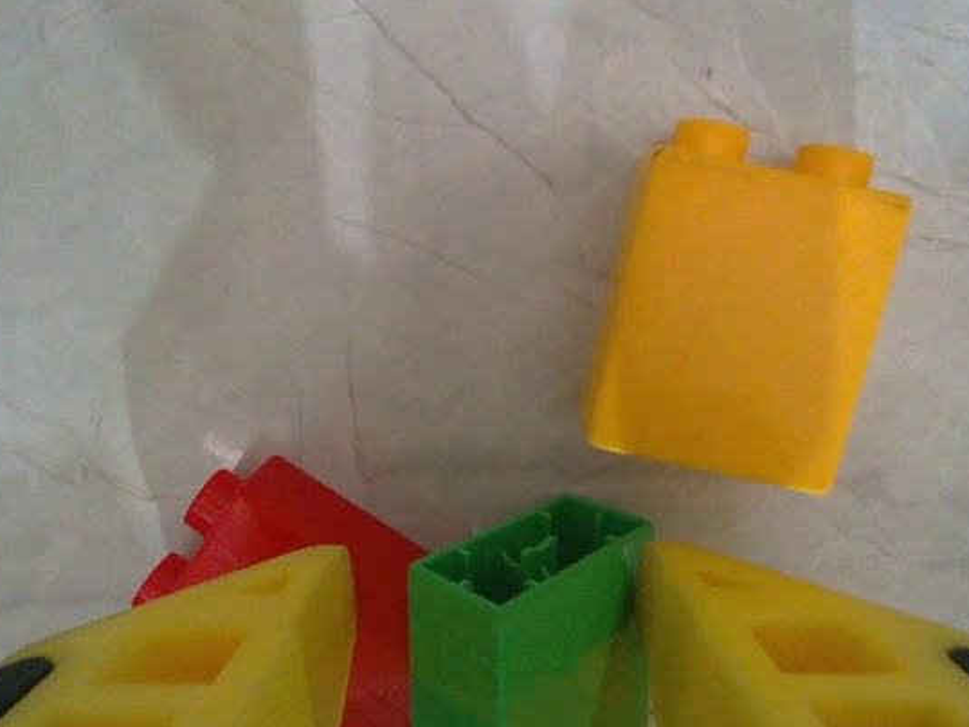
Suppose the yellow brick at pixel (x=748, y=321) stays put and the green brick at pixel (x=526, y=616) is blown toward it. Would the green brick at pixel (x=526, y=616) drift to the right in the photo?
yes
Cropping away the lower part of the picture bit by bit, which of the green brick at pixel (x=526, y=616) or the yellow brick at pixel (x=748, y=321) is the last to remain?
the yellow brick
After mirroring the image top-to-bottom, is the red brick at pixel (x=276, y=528) on the right or left side?
left
A person stands opposite the camera, facing it. Is 'reach right from the yellow brick at pixel (x=748, y=321)' the right advice for getting the red brick at pixel (x=276, y=528)?
yes
